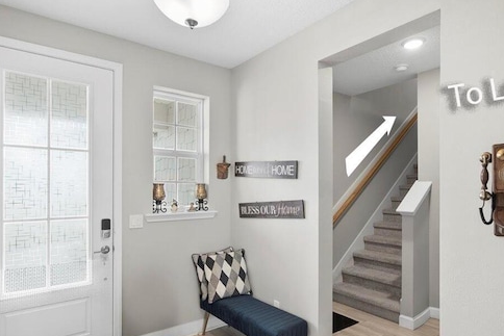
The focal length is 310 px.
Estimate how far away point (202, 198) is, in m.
3.101
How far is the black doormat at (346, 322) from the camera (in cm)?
325.6
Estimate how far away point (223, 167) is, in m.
3.160
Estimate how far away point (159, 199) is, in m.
2.814
